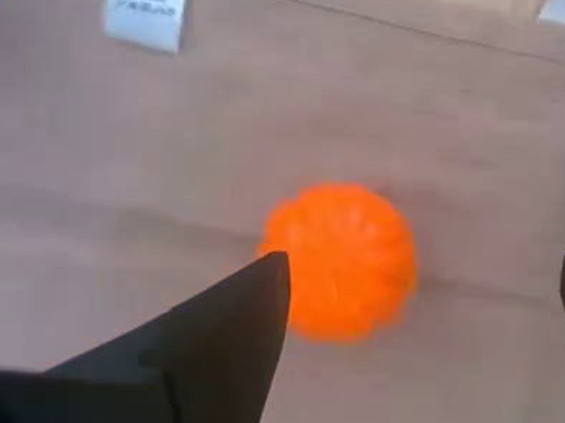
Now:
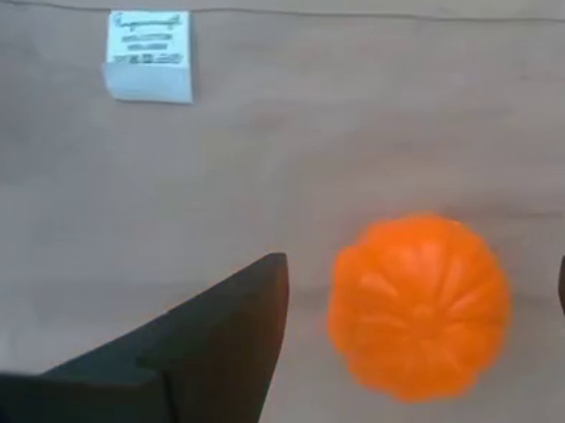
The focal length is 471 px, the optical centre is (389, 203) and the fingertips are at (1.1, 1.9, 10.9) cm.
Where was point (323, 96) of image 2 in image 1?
[293, 72]
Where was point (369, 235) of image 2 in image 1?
[304, 196]
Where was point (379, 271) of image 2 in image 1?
[305, 225]
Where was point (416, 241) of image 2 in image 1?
[343, 207]
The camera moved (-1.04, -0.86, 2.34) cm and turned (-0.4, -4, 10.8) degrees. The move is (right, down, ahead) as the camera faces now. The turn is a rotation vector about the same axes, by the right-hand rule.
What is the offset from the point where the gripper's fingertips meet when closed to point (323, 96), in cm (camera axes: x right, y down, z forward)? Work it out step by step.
In image 1: (293, 72)
Lens distortion: small
With the camera's turn undone = (293, 72) rotated by (0.4, 4, -10.8) degrees = (304, 87)
Shift in x = 304 − 323 = -19 px
Pixels from centre = 304 − 389 = -85 px
Depth = (focal length × move right − pixels from centre × move ahead) ÷ shift = (471 × (-1.04) − (-85) × 2.34) ÷ (-19) = (-489.84 − (-198.9)) ÷ (-19) = -290.94 ÷ (-19) = 15.3 cm
Right of the camera = (x − centre x) × depth ÷ focal length = (323 − 389) × 15.3 ÷ 471 = -2.1 cm
Down from the camera = (y − centre y) × depth ÷ focal length = (96 − 203) × 15.3 ÷ 471 = -3.5 cm
From the fingertips = (right, down, depth) − fingertips = (-2.1, -3.5, 15.3) − (1.1, 1.9, 10.9) = (-3.2, -5.4, 4.4) cm
Would the fingertips close on that exact spot? no
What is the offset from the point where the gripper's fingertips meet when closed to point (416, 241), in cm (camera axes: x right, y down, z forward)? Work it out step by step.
In image 1: (343, 207)
Lens distortion: small
With the camera's turn undone = (343, 207) rotated by (0.4, 4, -10.8) degrees = (377, 209)
Shift in x = 377 − 416 = -39 px
Pixels from centre = 377 − 389 = -12 px
Depth = (focal length × move right − pixels from centre × move ahead) ÷ shift = (471 × (-1.04) − (-12) × 2.34) ÷ (-39) = (-489.84 − (-28.08)) ÷ (-39) = -461.76 ÷ (-39) = 11.8 cm
Right of the camera = (x − centre x) × depth ÷ focal length = (416 − 389) × 11.8 ÷ 471 = 0.7 cm
Down from the camera = (y − centre y) × depth ÷ focal length = (241 − 203) × 11.8 ÷ 471 = 1.0 cm
From the fingertips = (right, down, depth) − fingertips = (0.7, 1.0, 11.8) − (1.1, 1.9, 10.9) = (-0.4, -0.9, 0.9) cm
Would the fingertips close on that exact spot? maybe
